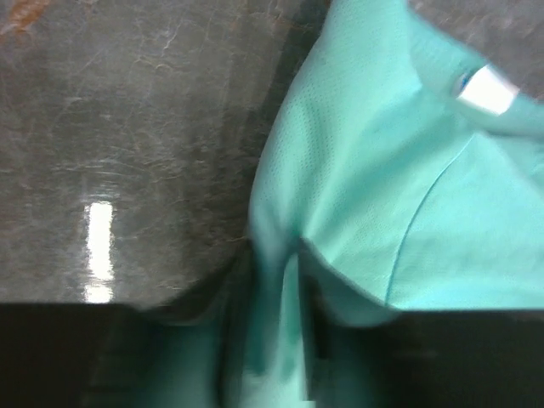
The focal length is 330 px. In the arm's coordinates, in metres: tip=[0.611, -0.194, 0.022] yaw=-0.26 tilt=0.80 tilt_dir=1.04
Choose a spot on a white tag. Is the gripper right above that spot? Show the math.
White tag: at (486, 91)
Going straight down, the gripper lands at: (273, 246)
Offset right in the image ≈ 0.106 m
Offset up in the image ≈ 0.072 m
Image right, in the arm's axes = (cos(yaw), sin(yaw)) = (cos(-0.26), sin(-0.26)) = (0.966, -0.257)
Image up, in the arm's axes = (-sin(yaw), cos(yaw)) = (0.257, 0.966)
Move = offset right × image right + offset up × image up = 0.106 × (0.966, -0.257) + 0.072 × (0.257, 0.966) = (0.121, 0.042) m
Goal = tip + move = (0.611, -0.194) + (0.121, 0.042) = (0.732, -0.152) m
Distance to move = √(0.121² + 0.042²) = 0.128 m
Lined up (within 0.02 m)? 0.128 ≥ 0.02, so no
